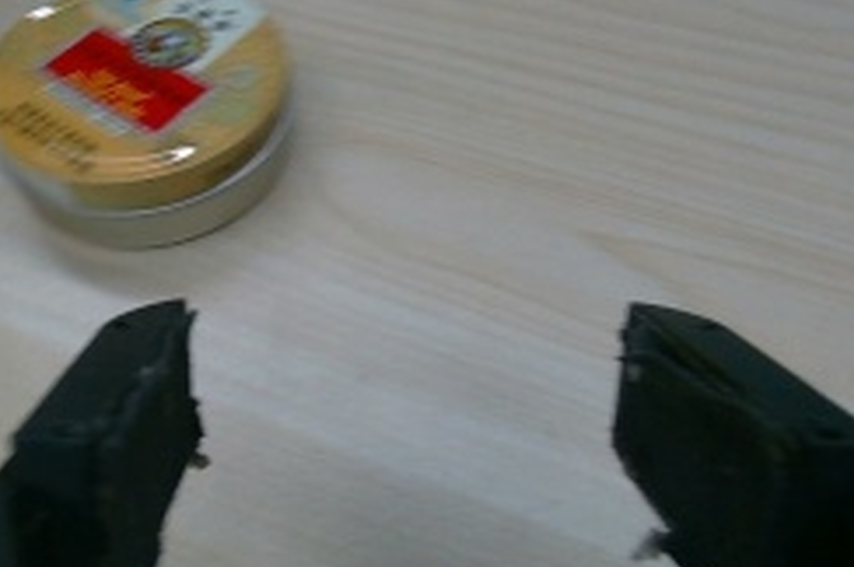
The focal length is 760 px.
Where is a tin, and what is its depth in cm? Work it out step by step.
Position in the image: (138, 106)
Edge pixels: (10, 177), (283, 41)
Apparent span = √((283 − 10)² + (177 − 41)²) = 305 px
Actual span ≈ 6.8 cm
Depth = focal length × actual span / apparent span = 760 × 6.8 / 305 = 16.9 cm
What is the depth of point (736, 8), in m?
0.219
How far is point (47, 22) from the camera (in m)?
0.181
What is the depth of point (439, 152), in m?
0.189
